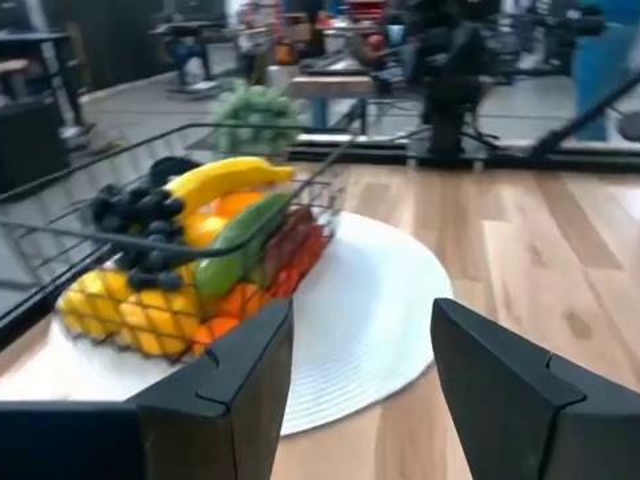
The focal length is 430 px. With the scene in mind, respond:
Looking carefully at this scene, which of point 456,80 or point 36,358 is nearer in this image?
point 36,358

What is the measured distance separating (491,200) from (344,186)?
0.22 m

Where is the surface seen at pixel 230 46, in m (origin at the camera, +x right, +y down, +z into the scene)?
(-1.014, -2.191, 4.901)

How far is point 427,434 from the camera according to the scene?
10.90 inches

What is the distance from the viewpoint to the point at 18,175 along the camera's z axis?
10.301 ft

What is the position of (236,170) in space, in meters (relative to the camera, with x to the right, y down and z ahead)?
(-0.094, -0.079, 0.493)

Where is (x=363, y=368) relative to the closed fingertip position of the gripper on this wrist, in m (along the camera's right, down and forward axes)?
(0.020, 0.079, 0.221)

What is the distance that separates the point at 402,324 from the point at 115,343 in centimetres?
24.4

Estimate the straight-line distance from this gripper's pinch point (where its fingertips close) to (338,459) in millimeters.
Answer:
194

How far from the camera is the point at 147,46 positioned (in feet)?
16.38

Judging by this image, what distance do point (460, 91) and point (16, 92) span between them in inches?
166.11

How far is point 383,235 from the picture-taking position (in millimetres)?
519

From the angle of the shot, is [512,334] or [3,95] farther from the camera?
[3,95]

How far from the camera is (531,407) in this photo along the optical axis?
0.06m

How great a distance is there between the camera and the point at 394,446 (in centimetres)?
27.0

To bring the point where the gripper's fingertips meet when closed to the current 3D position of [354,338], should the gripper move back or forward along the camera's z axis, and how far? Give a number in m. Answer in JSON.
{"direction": "forward", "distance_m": 0.253}

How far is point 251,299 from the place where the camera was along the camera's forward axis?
35.4 centimetres

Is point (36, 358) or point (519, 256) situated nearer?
point (36, 358)

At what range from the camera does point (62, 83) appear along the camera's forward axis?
399.9 cm

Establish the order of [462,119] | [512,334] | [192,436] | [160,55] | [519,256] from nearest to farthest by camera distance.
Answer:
[192,436] → [512,334] → [519,256] → [462,119] → [160,55]

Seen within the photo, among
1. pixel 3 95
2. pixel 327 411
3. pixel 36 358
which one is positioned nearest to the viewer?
pixel 327 411

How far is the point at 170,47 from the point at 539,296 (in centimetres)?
550.3

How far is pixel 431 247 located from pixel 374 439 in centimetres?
26.2

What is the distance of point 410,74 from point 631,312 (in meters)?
0.39

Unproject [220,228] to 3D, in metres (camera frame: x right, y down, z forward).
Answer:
(-0.097, -0.011, 0.427)

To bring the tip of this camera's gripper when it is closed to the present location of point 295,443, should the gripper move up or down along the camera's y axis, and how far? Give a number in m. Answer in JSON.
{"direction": "down", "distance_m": 0.111}

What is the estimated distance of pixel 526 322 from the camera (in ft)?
1.21
